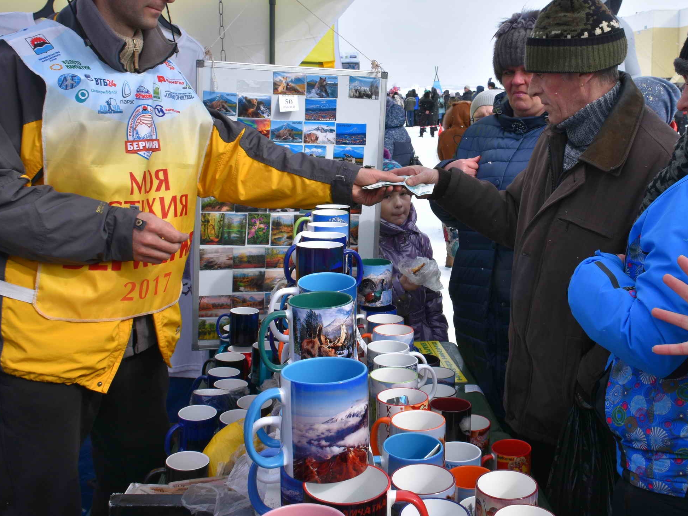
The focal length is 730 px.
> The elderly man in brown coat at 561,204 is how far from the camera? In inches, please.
~62.2 inches
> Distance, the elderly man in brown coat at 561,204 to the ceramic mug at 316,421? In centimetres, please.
~87.8 centimetres
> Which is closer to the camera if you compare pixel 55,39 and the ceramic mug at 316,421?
the ceramic mug at 316,421
